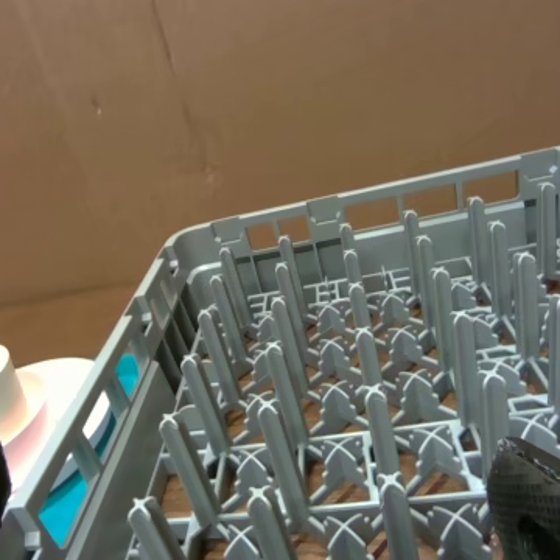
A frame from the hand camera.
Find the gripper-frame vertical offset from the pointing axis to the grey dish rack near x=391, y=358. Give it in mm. down 137
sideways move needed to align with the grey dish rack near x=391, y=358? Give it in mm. right 105
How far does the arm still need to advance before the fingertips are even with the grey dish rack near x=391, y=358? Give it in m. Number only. 0.243
